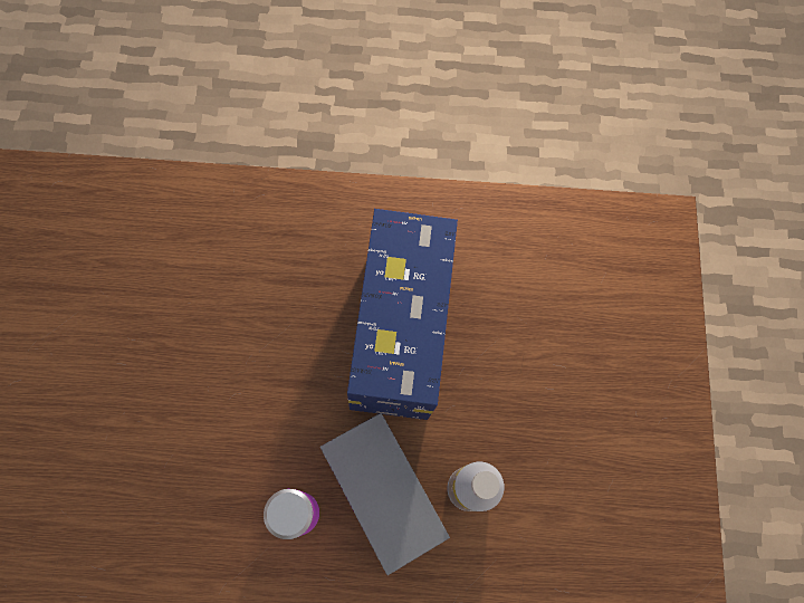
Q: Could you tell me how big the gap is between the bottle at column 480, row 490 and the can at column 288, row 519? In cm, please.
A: around 16.5 cm
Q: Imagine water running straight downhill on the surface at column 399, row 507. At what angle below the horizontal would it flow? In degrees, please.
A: around 0 deg
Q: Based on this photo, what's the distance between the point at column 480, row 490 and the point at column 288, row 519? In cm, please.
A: around 21.2 cm
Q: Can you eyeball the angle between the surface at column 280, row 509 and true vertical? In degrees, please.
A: around 90 deg
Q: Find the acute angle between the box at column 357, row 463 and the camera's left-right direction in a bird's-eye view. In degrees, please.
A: around 61 deg
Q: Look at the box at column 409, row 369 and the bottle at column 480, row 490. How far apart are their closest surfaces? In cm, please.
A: around 7.5 cm
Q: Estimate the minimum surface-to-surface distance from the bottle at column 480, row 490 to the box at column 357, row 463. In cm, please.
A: around 2.8 cm
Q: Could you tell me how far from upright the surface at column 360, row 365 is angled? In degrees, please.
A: around 90 deg
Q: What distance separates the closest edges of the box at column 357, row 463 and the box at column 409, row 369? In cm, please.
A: around 0.5 cm
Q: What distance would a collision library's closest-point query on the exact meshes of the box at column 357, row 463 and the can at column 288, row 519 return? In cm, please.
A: around 3.6 cm
